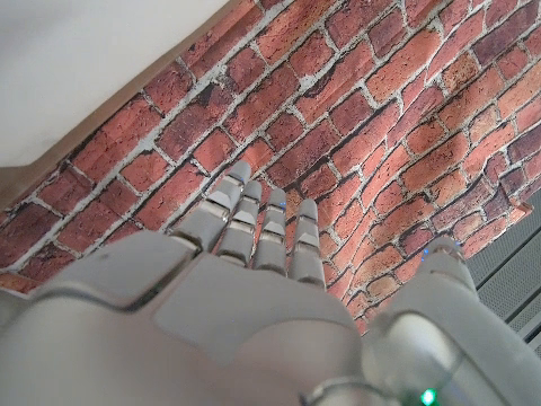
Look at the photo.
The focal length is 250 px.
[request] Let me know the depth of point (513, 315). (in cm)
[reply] 106.8 cm.
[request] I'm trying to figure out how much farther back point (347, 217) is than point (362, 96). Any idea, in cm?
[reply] 8.8 cm.
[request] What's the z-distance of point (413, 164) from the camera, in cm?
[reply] 65.6 cm.
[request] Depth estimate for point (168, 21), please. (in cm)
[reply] 32.4 cm.
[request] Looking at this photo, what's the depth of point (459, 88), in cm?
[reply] 60.3 cm.
